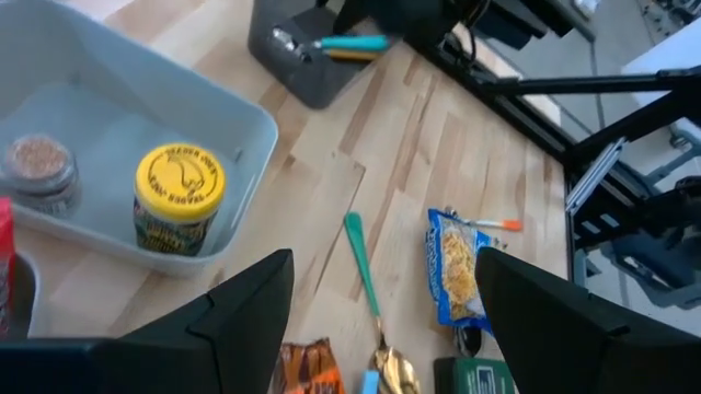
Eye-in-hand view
Supposing the image were spun a quarter turn twice, would the small round spice jar at (39,169) lie to the left or right of the yellow-lidded jar at (181,176)?
Right
From the camera's view, is the claim 'the small round spice jar at (39,169) is not left of the yellow-lidded jar at (181,176)' mistaken?
Yes
